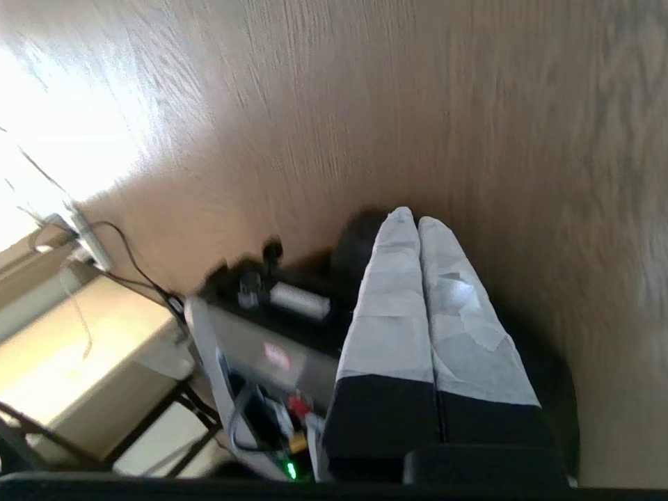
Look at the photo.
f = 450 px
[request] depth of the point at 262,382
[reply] 517 mm.
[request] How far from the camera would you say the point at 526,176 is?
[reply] 444 mm.
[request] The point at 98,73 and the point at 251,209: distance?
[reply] 355 mm.
